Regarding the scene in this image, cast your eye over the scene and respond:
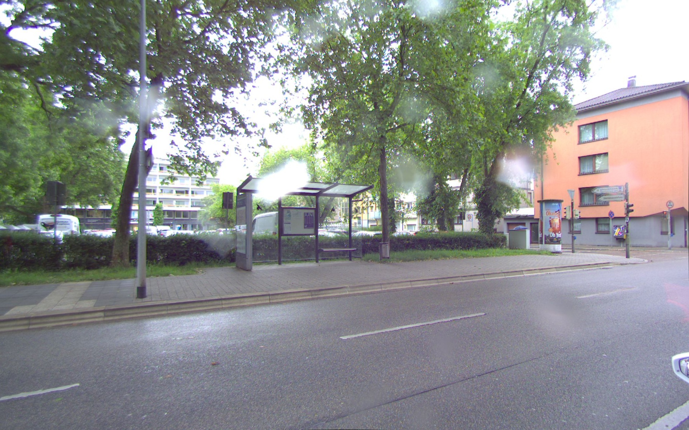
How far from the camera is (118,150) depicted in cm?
5043

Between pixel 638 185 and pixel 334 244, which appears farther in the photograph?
pixel 638 185

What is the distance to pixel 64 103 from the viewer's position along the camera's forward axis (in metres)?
8.50

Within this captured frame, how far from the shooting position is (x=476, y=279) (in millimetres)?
10414

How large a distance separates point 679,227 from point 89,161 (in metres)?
62.2

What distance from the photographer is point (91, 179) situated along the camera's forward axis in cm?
5024

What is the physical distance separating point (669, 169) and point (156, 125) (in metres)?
35.7

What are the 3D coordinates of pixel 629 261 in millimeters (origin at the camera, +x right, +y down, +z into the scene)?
(12487, 1860, 15597)

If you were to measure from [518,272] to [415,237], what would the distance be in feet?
23.5

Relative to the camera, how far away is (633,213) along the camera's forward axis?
29.1 metres

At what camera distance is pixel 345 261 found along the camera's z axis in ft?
41.3

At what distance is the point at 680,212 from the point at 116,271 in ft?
123

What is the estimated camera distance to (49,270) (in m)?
10.2

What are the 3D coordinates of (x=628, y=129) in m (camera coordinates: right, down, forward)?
(23.31, -7.06, 29.29)

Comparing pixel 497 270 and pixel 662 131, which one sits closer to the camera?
pixel 497 270

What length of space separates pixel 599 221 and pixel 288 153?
106ft

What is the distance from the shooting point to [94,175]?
50.1m

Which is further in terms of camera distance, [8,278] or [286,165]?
[286,165]

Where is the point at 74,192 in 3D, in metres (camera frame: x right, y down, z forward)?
(-35.31, -3.14, 45.79)

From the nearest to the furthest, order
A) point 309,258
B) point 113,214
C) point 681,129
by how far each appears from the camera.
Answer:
point 113,214
point 309,258
point 681,129

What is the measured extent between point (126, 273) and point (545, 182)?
36.3 meters

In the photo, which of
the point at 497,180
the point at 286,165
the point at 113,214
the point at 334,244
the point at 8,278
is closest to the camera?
the point at 8,278

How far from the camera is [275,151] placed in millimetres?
40749
